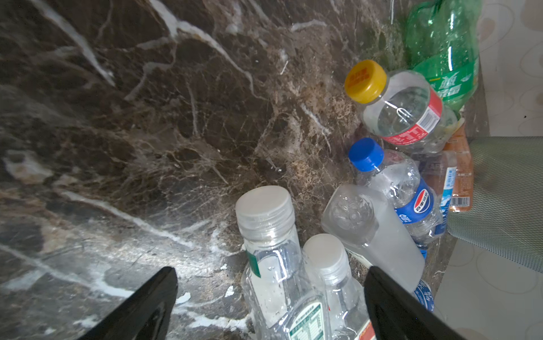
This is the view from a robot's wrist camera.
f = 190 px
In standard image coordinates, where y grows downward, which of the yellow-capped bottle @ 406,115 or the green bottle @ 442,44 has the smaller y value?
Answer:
the green bottle
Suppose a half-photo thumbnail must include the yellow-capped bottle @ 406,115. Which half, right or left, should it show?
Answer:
right
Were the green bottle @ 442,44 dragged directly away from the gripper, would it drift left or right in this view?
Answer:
right
